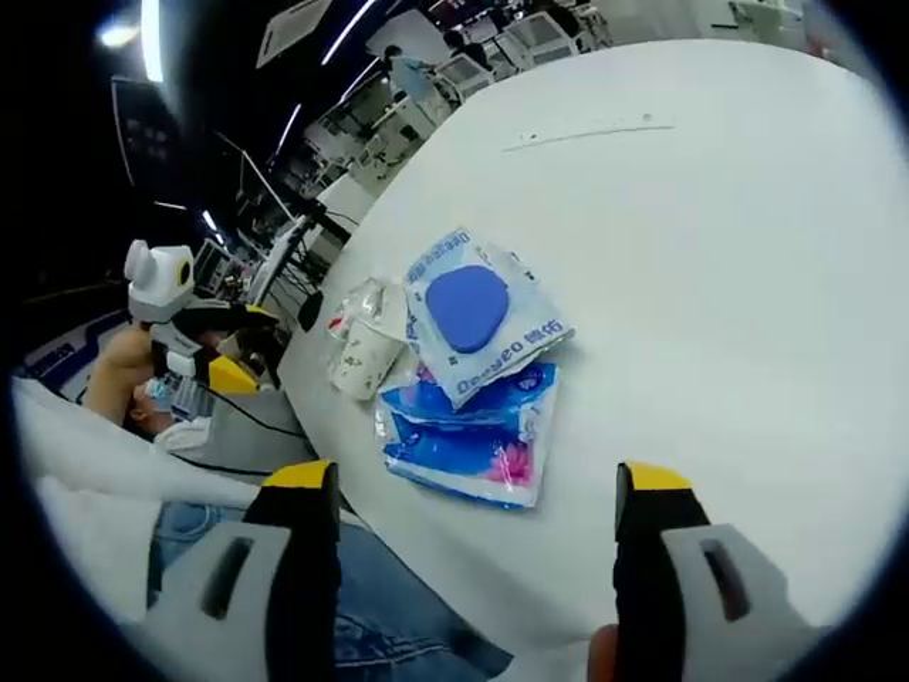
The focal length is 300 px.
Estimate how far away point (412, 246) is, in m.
0.465
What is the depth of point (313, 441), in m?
0.385
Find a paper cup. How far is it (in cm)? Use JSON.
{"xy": [367, 355], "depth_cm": 30.4}
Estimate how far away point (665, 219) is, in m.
0.212
